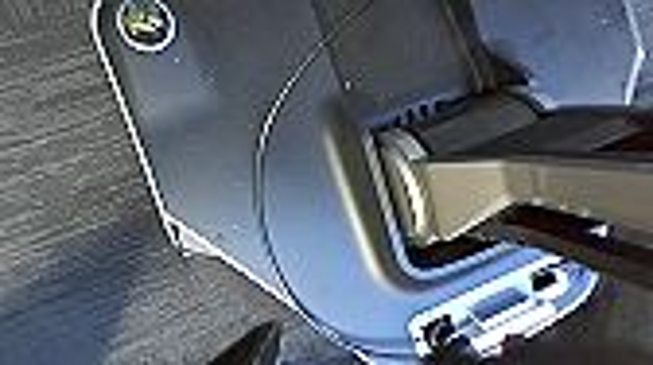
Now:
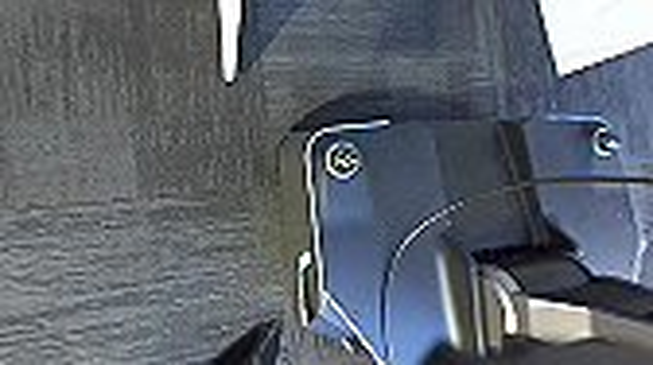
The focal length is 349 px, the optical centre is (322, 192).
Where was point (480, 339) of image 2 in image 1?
[394, 235]
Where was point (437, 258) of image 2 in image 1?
[325, 139]
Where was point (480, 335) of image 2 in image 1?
[393, 230]
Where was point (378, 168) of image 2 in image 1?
[211, 26]
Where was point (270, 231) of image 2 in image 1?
hidden
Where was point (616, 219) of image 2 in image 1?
[598, 27]
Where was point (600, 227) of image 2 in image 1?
[574, 44]
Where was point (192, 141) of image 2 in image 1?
[20, 60]
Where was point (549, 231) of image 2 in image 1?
[494, 64]
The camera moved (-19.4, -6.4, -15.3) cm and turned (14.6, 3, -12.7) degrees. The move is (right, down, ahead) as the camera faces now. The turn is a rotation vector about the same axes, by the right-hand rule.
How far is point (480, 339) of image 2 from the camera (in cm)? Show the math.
Match in image 1: (394, 235)
Lens distortion: small
Without the rotation = (394, 235) rotated by (-14.6, -3, 12.7) degrees = (358, 343)
Disparity in x = 358 - 480 = -122 px
Pixels from centre = 358 - 322 = 36 px
Depth = (focal length * move right - pixels from centre * move ahead) / disparity = (349 * (-19.4) - 36 * (-15.3)) / (-122) = (-6770.6 - (-550.8)) / (-122) = -6219.8 / (-122) = 51.0 cm
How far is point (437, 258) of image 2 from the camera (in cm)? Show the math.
Match in image 1: (325, 139)
Lens distortion: small
Without the rotation = (325, 139) rotated by (-14.6, -3, 12.7) degrees = (308, 228)
Disparity in x = 308 - 437 = -129 px
Pixels from centre = 308 - 322 = -14 px
Depth = (focal length * move right - pixels from centre * move ahead) / disparity = (349 * (-19.4) - (-14) * (-15.3)) / (-129) = (-6770.6 - 214.2) / (-129) = -6984.8 / (-129) = 54.1 cm
